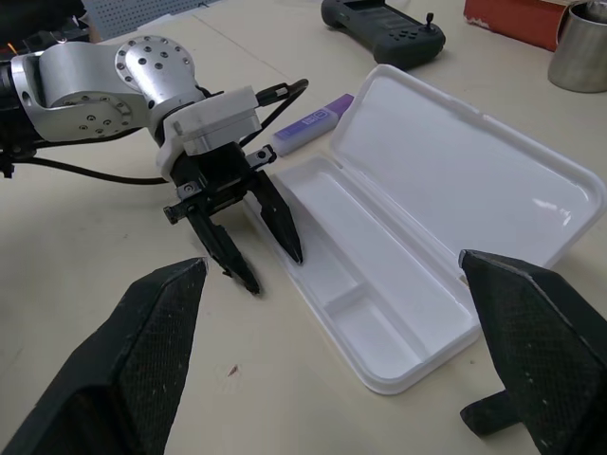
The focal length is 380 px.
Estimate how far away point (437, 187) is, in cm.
26.1
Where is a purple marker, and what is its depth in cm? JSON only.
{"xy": [291, 137], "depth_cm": 36.9}
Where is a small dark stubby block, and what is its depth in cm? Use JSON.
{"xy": [137, 364], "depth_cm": 6.2}
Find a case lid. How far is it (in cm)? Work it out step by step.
Position in the image: (481, 187)
Opposite edges: (433, 237), (496, 121)
Size in pixels = √((496 - 433)² + (237 - 121)²) = 132 px
Physical size ≈ 8.4 cm
Depth = focal length · physical size / size in pixels = 380 · 8.4 / 132 = 24.2 cm
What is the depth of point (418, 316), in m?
0.236
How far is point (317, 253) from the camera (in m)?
0.274
